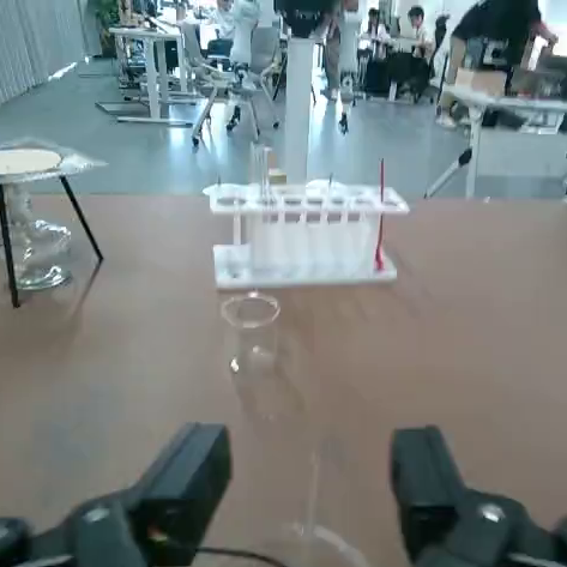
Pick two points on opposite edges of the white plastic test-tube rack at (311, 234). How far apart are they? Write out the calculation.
True span ~ 11.8 cm
Opposite edges: (305, 185), (308, 284)
Apparent span = sqrt((308 - 305)**2 + (284 - 185)**2) = 99 px
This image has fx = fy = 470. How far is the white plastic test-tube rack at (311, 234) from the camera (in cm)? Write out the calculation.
Depth = focal length * true span / apparent span = 470 * 11.8 / 99 = 56.0 cm
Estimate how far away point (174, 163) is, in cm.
326.7
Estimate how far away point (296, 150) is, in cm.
230.4
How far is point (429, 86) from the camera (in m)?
7.077
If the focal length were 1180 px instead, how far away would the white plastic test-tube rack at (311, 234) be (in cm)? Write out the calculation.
Depth = focal length * true span / apparent span = 1180 * 11.8 / 99 = 140.6 cm
